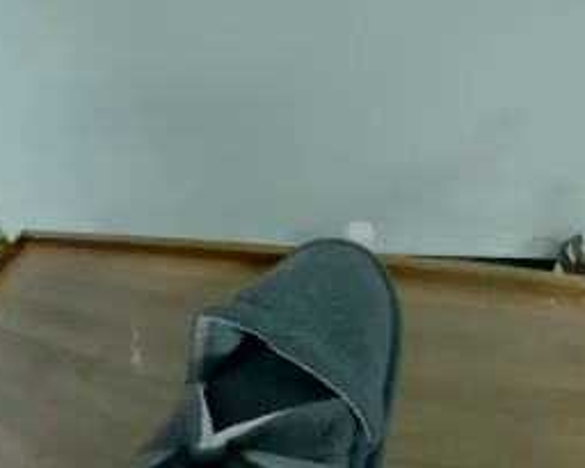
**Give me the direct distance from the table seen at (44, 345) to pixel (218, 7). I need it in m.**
approximately 0.395 meters

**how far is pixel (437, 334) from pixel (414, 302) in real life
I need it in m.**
approximately 0.030 meters

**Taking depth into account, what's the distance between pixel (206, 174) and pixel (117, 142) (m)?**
approximately 0.144 meters

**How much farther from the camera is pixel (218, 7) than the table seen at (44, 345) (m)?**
approximately 0.112 meters

